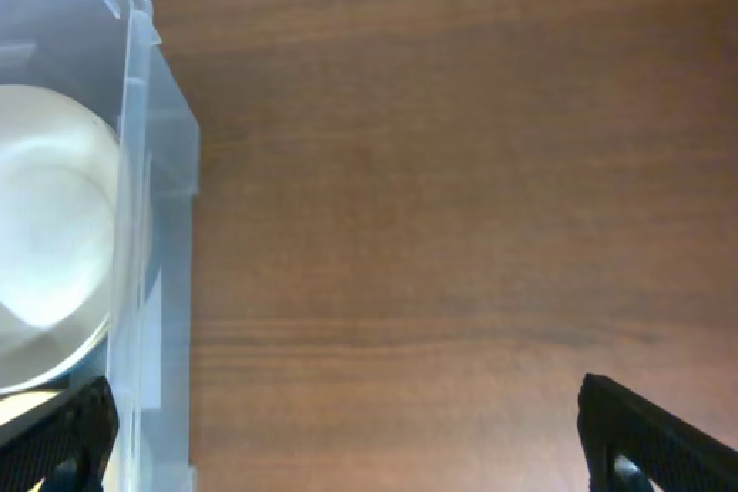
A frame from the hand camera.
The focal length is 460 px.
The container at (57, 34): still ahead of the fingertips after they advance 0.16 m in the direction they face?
Yep
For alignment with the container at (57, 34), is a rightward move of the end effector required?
Nope
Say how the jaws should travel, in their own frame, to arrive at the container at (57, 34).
0.186 m left, 0.065 m up and 0.258 m forward
